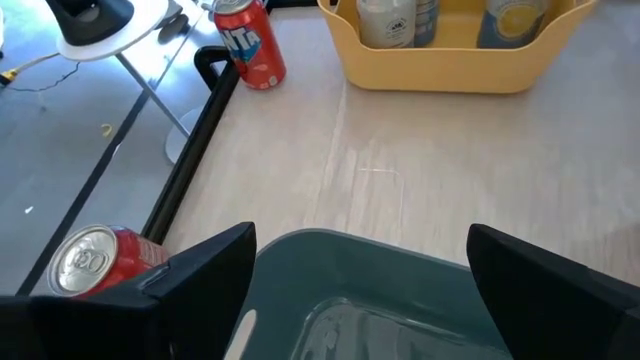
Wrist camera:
* **measured fingertip distance to the yellow bin located at <450, 65>:** 32.4 centimetres
* **required vertical end effector shift to the red can located at <95, 261>, wrist frame:** Down: 8.1 centimetres
* **forward distance from the gripper tips along the approach axis to the red can located at <95, 261>:** 10.7 centimetres
